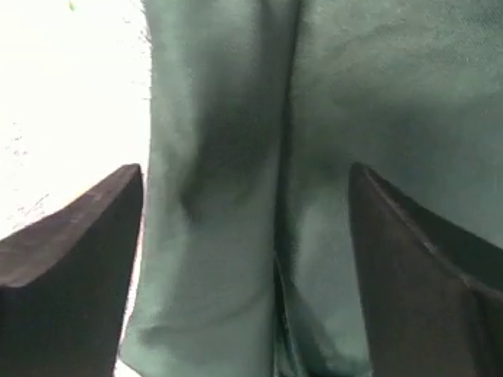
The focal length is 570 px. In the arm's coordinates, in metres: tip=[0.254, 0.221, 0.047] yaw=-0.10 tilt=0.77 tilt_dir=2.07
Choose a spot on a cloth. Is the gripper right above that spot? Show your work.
Cloth: at (470, 10)
Where the gripper would land: (303, 139)
Error right in the image ≈ 0.047 m
Error up in the image ≈ 0.043 m
Image right, in the arm's axes = (cos(yaw), sin(yaw)) = (cos(-0.10), sin(-0.10)) = (0.995, -0.100)
Image up, in the arm's axes = (-sin(yaw), cos(yaw)) = (0.100, 0.995)
Move = error right * image right + error up * image up = 0.047 * (0.995, -0.100) + 0.043 * (0.100, 0.995) = (0.051, 0.038) m
Target = tip + move = (0.254, 0.221) + (0.051, 0.038) = (0.305, 0.259) m
Distance to move = sqrt(0.051^2 + 0.038^2) = 0.064 m
Lined up (within 0.02 m)? 0.064 >= 0.02, so no
